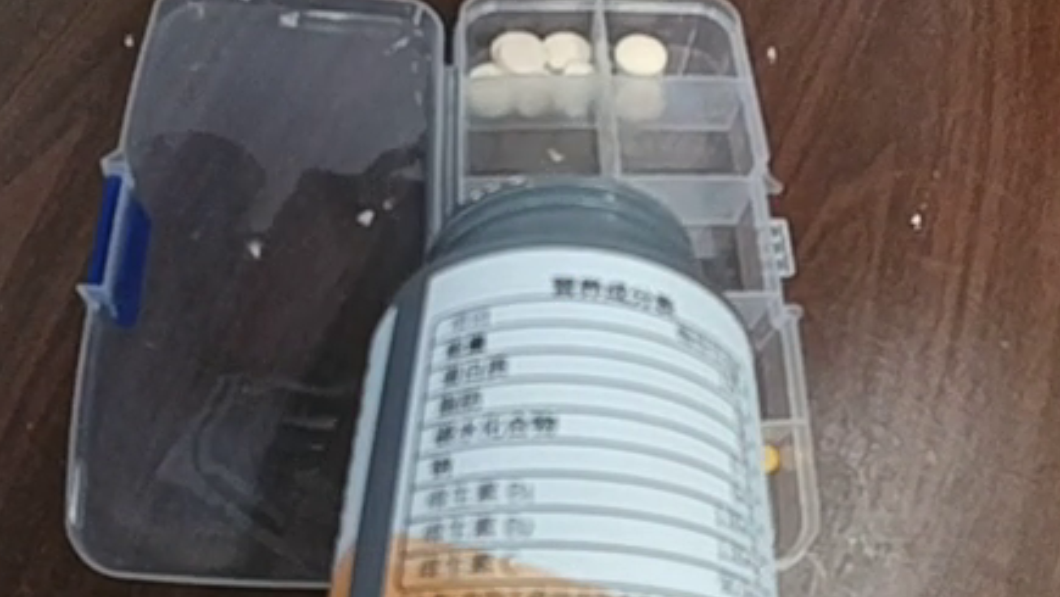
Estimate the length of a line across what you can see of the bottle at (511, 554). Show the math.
Physical size ≈ 4.4 cm
Edge pixels: (337, 554), (771, 554)
Size in pixels = 771 - 337 = 434 px
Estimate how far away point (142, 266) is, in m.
0.156
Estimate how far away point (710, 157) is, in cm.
17.0
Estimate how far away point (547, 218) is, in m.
0.094
